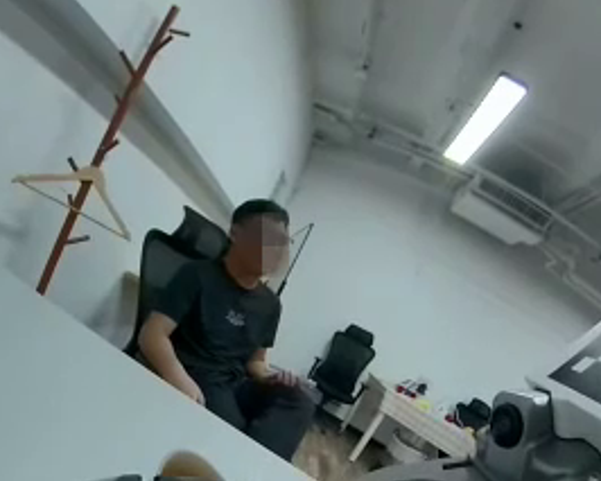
### How far from the camera would you say pixel (195, 75) is, in feet? Number only.
5.1

### Guess how far pixel (154, 233) is from the lens. Answer in feet. Number only.
4.0

### I'd like to know the distance between pixel (394, 224) and pixel (73, 53). Answer in feet. Number only.
13.7

### Quick one: depth of pixel (73, 53), in feet? Number only.
3.2

### Measure the straight-line distance from pixel (195, 75) to pixel (154, 233). Answer in feet. Number only.
2.7

### For my depth test, please say which of pixel (84, 62) and pixel (134, 215) is the farther object.
pixel (134, 215)

